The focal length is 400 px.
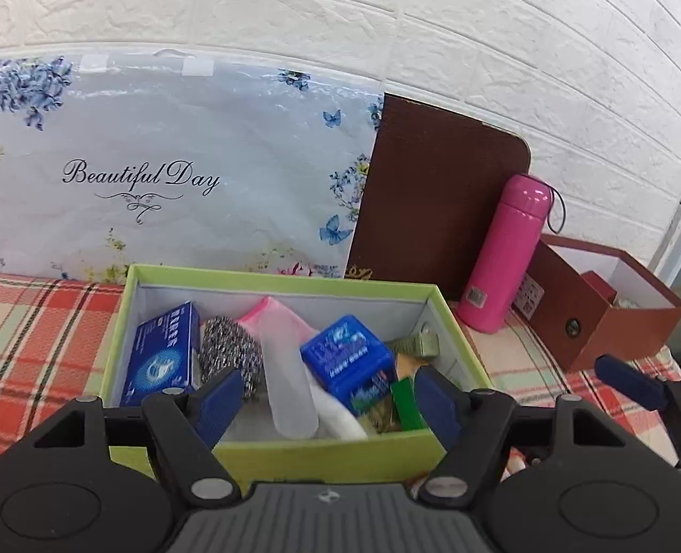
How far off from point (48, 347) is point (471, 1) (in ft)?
1.86

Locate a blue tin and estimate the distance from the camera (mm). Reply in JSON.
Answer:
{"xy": [347, 358], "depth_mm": 288}

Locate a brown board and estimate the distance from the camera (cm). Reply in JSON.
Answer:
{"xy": [441, 193], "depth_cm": 45.1}

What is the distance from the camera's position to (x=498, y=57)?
388 millimetres

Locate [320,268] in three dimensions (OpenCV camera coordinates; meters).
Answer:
(-0.023, -0.009, 0.468)

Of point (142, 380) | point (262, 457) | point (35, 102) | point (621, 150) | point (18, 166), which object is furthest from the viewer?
point (621, 150)

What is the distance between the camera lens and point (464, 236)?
1.613 feet

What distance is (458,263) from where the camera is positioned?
0.51m

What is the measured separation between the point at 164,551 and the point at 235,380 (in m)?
0.08

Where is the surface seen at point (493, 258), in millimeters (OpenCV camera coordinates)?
(183, -22, 453)

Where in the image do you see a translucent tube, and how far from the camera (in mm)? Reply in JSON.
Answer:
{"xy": [288, 374], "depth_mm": 275}

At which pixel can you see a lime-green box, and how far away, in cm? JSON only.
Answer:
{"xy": [280, 454], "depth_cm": 21.4}

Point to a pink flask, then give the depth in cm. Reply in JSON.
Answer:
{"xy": [508, 257], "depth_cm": 44.4}

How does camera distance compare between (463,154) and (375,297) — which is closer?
(375,297)

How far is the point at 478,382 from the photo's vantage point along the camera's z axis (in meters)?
0.30

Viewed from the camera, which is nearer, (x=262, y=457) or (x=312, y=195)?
(x=262, y=457)

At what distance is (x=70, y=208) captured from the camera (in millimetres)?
354

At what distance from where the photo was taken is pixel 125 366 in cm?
24.9

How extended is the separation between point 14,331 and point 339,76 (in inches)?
16.81

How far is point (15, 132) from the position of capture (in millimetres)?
289

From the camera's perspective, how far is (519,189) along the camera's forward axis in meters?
0.42

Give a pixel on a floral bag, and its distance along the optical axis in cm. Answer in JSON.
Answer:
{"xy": [163, 171], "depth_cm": 36.2}

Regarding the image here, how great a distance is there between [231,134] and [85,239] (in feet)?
0.67
